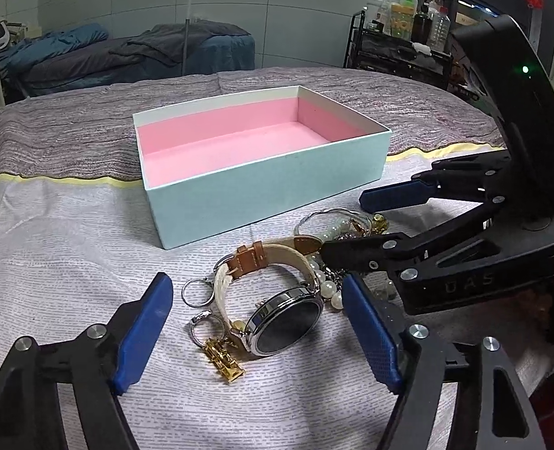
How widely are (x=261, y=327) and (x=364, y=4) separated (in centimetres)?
152.7

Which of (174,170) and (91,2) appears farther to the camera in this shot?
(91,2)

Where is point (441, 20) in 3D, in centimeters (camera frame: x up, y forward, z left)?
(68.1, 63.3, -59.5)

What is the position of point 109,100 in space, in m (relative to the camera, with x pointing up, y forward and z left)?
(0.210, 0.379, 0.287)

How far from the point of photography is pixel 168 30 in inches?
31.58

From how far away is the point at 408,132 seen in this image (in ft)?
1.022

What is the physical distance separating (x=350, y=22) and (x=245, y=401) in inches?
60.72

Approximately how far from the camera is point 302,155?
0.583 feet

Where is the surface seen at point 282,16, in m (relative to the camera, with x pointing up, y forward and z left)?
(1.093, 1.170, -0.050)

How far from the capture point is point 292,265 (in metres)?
0.162

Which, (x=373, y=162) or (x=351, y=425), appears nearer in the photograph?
(x=351, y=425)

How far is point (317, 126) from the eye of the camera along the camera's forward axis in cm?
30.3

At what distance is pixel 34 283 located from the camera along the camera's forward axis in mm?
123

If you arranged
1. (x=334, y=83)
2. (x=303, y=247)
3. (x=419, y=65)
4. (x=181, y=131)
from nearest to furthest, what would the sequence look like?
1. (x=303, y=247)
2. (x=181, y=131)
3. (x=334, y=83)
4. (x=419, y=65)

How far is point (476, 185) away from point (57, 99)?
2.149ft

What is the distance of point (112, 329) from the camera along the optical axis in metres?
0.072

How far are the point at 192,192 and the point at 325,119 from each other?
0.192m

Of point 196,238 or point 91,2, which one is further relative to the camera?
point 91,2

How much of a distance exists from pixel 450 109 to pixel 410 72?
396 mm

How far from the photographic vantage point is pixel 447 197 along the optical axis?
16.8cm

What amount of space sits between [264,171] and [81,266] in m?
0.131

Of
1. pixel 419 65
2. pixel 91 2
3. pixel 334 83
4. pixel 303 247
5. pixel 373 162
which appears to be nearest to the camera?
pixel 303 247

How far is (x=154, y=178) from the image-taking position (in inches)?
9.12
